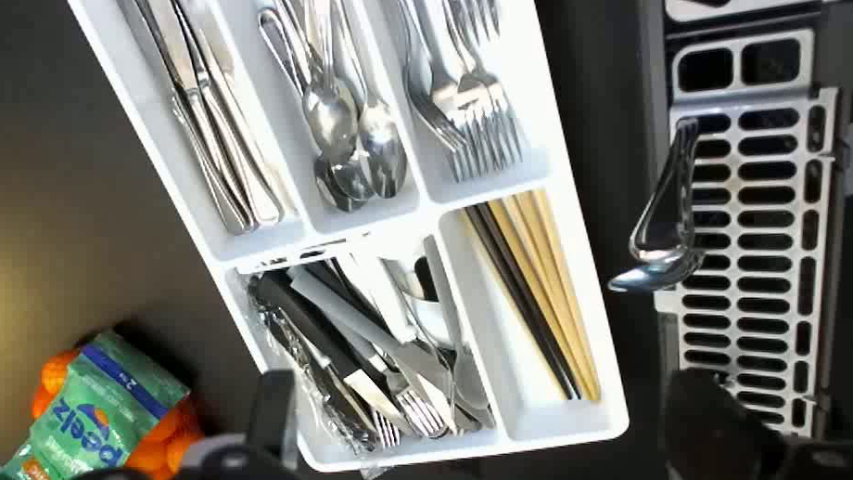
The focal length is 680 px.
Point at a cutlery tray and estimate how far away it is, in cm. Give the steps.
Location: (318, 232)
Edge pixels: (199, 251), (570, 165)
Apparent span = √((570 − 199)² + (251 − 165)²) = 381 px
Real span ≈ 28.6 cm
Depth = focal length × real span ÷ apparent span = 680 × 28.6 ÷ 381 = 51.0 cm
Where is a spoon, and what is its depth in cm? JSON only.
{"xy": [379, 139], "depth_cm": 48.2}
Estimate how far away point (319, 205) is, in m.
0.518
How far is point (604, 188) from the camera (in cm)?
48.3
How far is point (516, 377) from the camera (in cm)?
58.0
